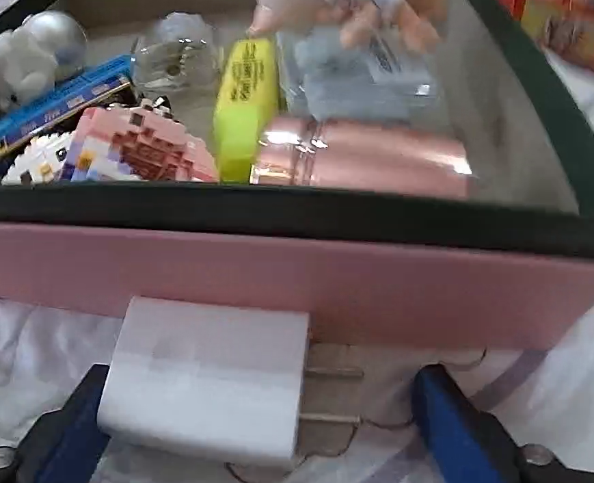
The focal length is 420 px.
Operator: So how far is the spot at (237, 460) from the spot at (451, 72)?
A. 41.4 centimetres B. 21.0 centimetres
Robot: B.
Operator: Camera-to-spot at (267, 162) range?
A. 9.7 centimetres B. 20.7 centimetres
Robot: A.
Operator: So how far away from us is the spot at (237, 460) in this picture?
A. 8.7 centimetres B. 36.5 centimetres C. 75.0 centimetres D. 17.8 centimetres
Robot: A.
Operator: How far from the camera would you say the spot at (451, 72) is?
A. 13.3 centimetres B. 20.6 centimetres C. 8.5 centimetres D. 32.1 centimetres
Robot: B.
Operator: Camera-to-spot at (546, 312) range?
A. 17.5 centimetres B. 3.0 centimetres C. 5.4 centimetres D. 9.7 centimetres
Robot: D.
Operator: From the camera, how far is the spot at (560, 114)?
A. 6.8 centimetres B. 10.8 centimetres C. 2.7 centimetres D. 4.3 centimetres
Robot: B.
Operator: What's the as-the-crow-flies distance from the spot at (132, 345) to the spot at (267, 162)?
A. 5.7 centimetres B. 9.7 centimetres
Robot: A.
